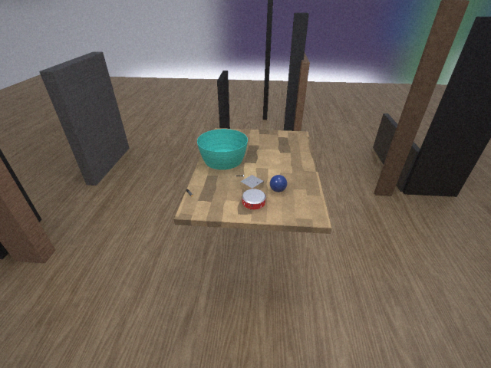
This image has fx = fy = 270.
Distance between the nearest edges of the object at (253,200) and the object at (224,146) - 190 millimeters
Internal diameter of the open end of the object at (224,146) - 217 millimeters
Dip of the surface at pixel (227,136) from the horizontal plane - 79°
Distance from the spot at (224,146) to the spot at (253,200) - 448 millimeters
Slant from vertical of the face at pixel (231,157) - 11°
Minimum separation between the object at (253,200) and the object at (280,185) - 45 millimeters
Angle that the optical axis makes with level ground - 36°
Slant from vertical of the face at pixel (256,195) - 90°
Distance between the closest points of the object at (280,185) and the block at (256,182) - 25 millimeters
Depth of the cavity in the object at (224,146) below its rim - 97 millimeters
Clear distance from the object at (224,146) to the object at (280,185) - 188 millimeters
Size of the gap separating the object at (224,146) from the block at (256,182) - 110 millimeters
